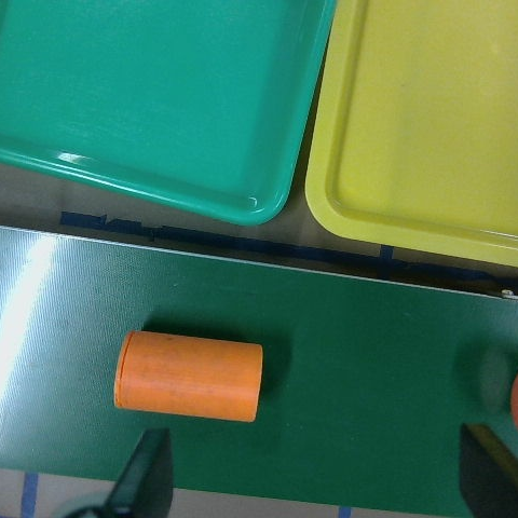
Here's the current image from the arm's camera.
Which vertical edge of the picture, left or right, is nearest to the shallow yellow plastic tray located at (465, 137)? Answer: right
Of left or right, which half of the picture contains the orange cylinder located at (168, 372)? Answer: left
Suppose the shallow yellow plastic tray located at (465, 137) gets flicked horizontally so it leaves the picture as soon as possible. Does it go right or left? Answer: right
